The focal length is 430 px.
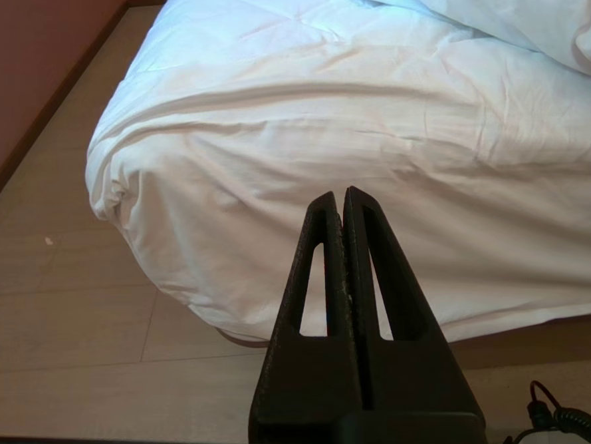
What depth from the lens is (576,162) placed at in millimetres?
411

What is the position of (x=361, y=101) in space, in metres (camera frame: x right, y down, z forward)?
(0.066, -0.120, 0.433)

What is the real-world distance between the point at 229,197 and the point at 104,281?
727 mm

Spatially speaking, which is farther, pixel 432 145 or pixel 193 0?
pixel 193 0

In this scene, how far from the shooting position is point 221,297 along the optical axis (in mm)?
514

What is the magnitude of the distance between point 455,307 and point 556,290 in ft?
0.41

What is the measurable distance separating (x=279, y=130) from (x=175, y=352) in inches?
24.66

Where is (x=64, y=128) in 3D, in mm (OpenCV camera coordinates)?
(-814, -330, 1532)

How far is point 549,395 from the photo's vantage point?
0.76 metres

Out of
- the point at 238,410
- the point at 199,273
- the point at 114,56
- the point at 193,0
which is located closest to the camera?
the point at 199,273

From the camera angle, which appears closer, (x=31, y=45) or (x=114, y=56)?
(x=31, y=45)

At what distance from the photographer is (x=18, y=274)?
1083mm

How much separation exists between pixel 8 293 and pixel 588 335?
1.28 metres

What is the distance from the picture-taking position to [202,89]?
452mm

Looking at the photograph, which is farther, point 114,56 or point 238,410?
point 114,56

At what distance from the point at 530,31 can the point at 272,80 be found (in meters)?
0.27

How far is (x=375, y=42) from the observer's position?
509 mm

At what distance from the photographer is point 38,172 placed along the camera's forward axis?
1.37 m

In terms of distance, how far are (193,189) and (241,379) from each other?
52.2 centimetres

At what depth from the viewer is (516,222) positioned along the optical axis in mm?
454

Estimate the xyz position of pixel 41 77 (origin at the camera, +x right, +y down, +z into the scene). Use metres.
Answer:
(-0.925, -0.526, 1.584)

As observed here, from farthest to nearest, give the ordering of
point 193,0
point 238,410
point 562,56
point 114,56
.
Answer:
point 114,56 → point 238,410 → point 193,0 → point 562,56

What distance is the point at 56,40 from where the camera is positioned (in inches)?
66.76
